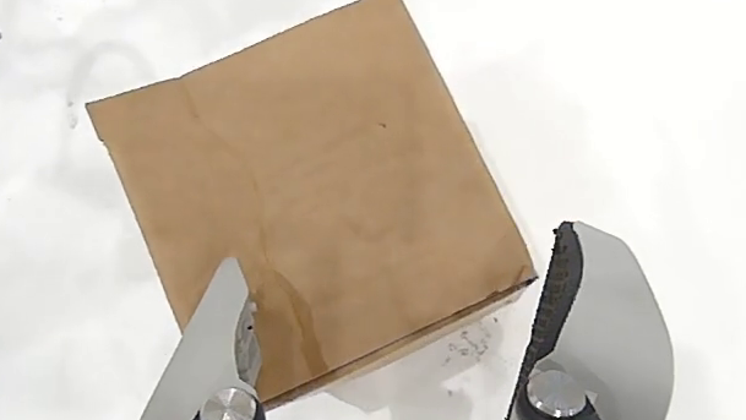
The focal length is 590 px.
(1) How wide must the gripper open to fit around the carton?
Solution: ~0.074 metres
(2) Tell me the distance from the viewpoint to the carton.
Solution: ~0.130 metres
